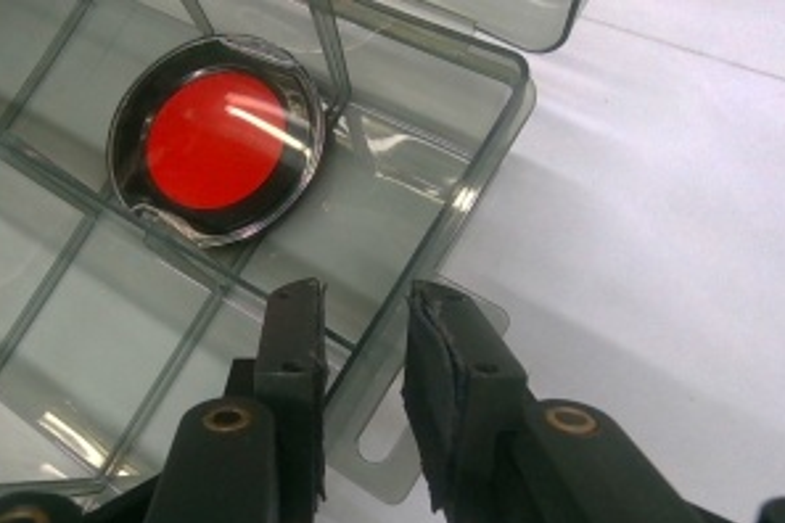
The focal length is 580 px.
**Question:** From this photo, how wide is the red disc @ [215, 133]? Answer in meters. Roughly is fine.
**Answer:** 0.04 m

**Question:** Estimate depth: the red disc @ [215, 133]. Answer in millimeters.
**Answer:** 155 mm

